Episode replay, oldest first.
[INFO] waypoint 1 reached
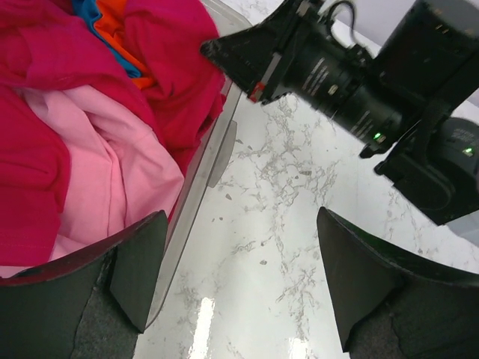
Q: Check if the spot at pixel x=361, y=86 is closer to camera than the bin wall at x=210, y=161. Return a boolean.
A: true
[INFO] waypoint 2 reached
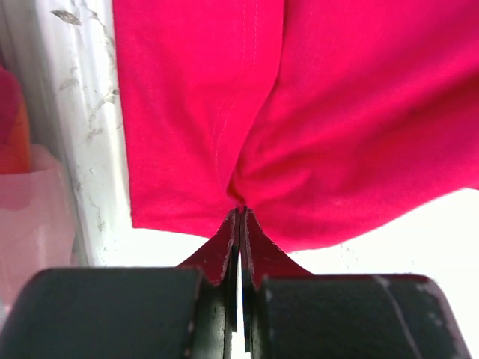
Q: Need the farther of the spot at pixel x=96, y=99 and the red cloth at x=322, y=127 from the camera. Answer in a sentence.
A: The spot at pixel x=96, y=99 is farther.
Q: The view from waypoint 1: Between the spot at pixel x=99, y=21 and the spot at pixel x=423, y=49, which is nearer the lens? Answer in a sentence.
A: The spot at pixel x=423, y=49 is in front.
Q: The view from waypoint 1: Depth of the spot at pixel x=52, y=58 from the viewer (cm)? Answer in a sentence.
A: It's roughly 23.8 centimetres from the lens.
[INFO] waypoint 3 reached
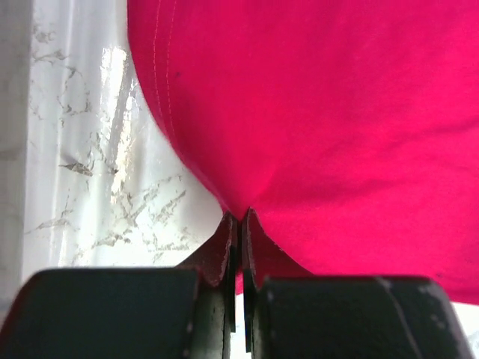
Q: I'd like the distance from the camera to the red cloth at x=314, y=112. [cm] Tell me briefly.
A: 16.0 centimetres.
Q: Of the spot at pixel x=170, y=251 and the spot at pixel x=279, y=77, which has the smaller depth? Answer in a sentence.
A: The spot at pixel x=279, y=77 is nearer the lens.
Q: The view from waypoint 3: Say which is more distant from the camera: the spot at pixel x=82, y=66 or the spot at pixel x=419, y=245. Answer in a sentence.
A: The spot at pixel x=419, y=245 sits farther back.
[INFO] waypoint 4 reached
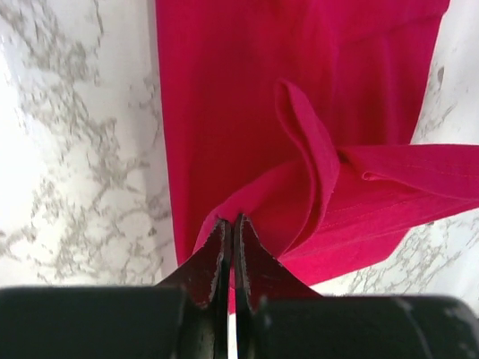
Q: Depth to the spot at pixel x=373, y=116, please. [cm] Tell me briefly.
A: 26.0 centimetres or so.
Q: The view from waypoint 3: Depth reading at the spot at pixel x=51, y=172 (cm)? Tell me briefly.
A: Maybe 14.6 centimetres.
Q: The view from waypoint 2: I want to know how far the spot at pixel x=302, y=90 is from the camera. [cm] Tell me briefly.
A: Close to 14.6 centimetres.
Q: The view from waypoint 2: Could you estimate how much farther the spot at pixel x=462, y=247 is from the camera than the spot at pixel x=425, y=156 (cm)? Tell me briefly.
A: Something like 2.4 centimetres.
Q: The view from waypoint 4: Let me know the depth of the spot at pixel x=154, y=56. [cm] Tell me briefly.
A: Looks like 19.5 centimetres.
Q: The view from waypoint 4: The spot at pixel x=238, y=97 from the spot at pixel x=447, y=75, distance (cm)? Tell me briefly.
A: Roughly 19.1 centimetres in a straight line.
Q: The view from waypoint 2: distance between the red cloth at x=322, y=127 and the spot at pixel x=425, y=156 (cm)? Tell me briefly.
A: 5.0 centimetres or so.
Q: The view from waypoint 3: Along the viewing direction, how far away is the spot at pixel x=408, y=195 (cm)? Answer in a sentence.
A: The depth is 19.6 centimetres.
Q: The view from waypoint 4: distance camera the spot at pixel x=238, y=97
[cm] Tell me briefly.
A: 21.6 centimetres or so.
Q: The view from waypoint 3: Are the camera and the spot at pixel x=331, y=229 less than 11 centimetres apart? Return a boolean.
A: false
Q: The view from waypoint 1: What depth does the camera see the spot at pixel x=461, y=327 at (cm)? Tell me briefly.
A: Somewhere near 5.5 centimetres.
